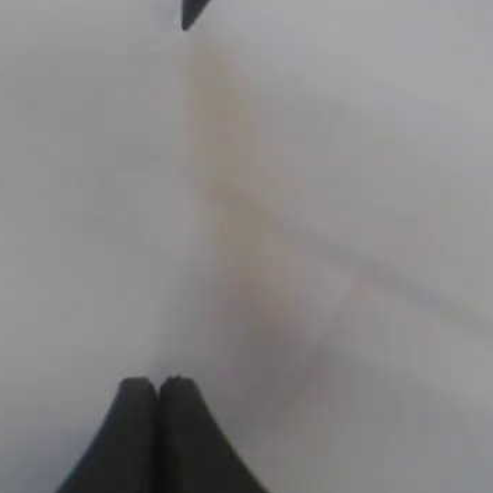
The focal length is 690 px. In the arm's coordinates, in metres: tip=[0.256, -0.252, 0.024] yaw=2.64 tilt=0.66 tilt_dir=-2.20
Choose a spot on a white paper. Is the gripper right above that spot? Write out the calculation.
White paper: pixel (312, 204)
Going straight down, the gripper lands at: (148, 432)
Offset right in the picture ≈ 0.036 m
Offset up in the picture ≈ 0.048 m
Picture right, in the arm's axes = (cos(yaw), sin(yaw)) = (cos(2.64), sin(2.64)) = (-0.877, 0.481)
Picture up, in the arm's axes = (-sin(yaw), cos(yaw)) = (-0.481, -0.877)
Move = offset right × picture right + offset up × picture up = 0.036 × (-0.877, 0.481) + 0.048 × (-0.481, -0.877) = (-0.055, -0.025) m
Goal = tip + move = (0.256, -0.252) + (-0.055, -0.025) = (0.201, -0.277) m
Distance to move = √((-0.055)² + (-0.025)²) = 0.060 m
Lined up (within 0.02 m)? 0.060 ≥ 0.02, so no
